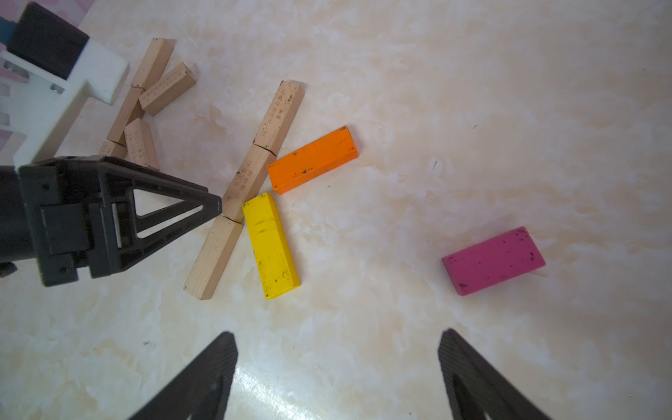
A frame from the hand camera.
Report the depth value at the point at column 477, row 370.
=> I'd say 0.072 meters.
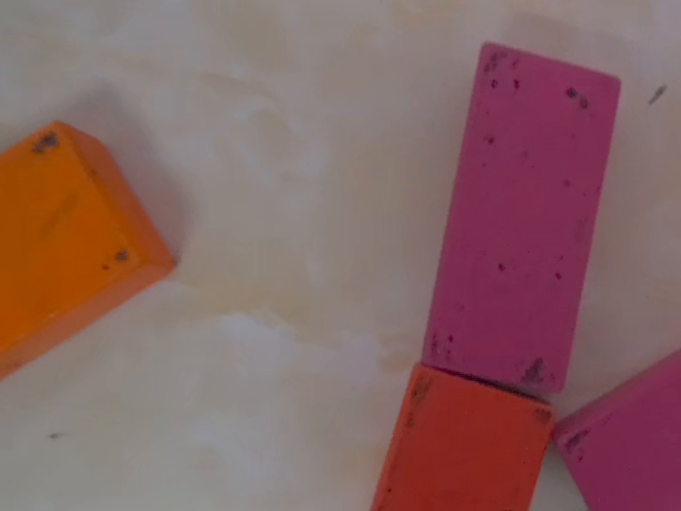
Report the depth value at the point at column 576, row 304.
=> I'd say 0.124 meters.
